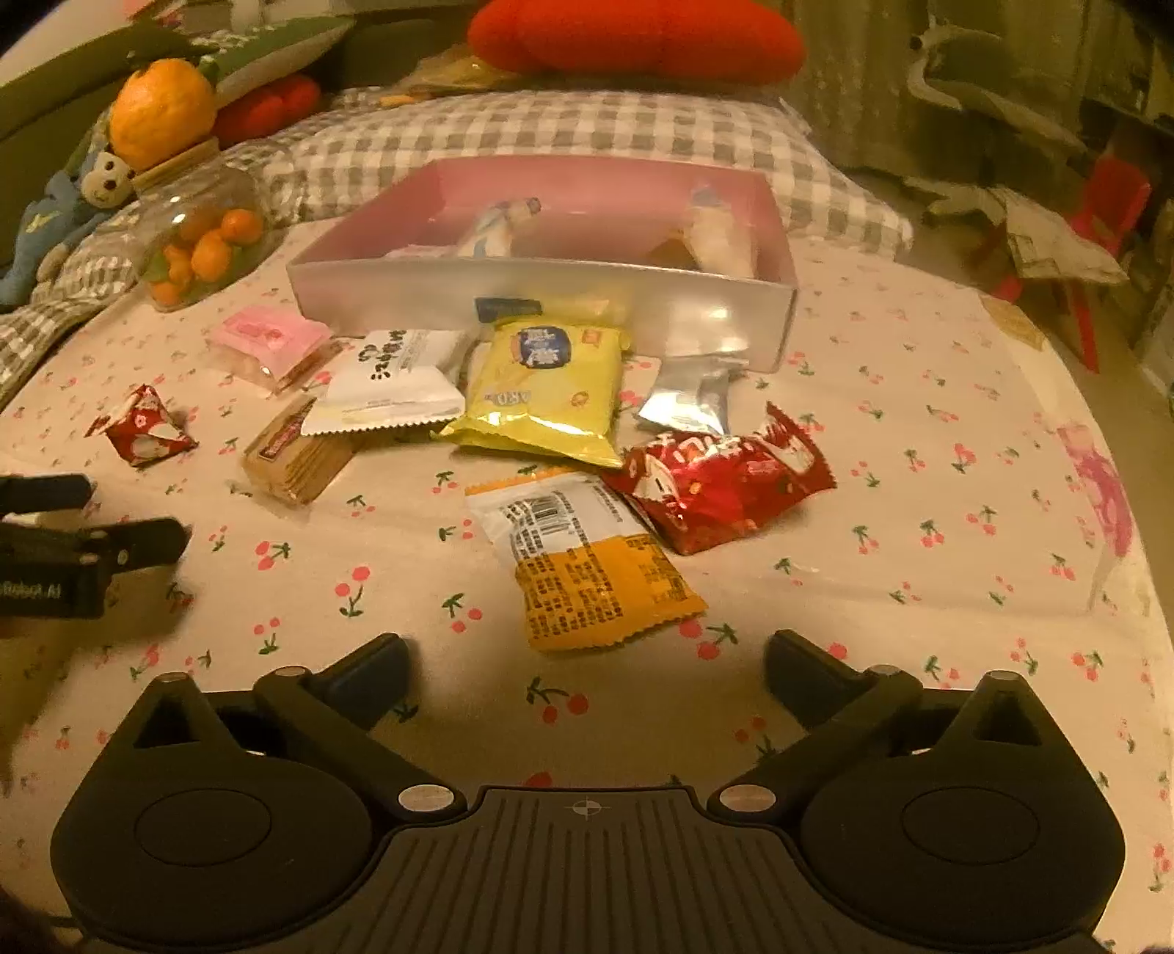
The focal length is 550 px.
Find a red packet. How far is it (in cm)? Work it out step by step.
Location: (706, 492)
Endpoints: (699, 434), (744, 536)
Size in the image = √((744 − 699)² + (536 − 434)²) = 111 px
Actual size ≈ 3.5 cm
Depth = focal length × actual size ÷ size in the image = 550 × 3.5 ÷ 111 = 17.3 cm
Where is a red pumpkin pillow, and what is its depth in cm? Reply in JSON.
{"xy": [727, 54], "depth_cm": 38.2}
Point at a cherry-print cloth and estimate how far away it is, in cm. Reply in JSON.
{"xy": [955, 555], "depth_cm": 17.1}
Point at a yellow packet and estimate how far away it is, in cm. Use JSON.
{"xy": [544, 389], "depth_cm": 19.5}
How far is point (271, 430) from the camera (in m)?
0.194
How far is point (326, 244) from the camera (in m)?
0.264
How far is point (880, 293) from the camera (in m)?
0.298
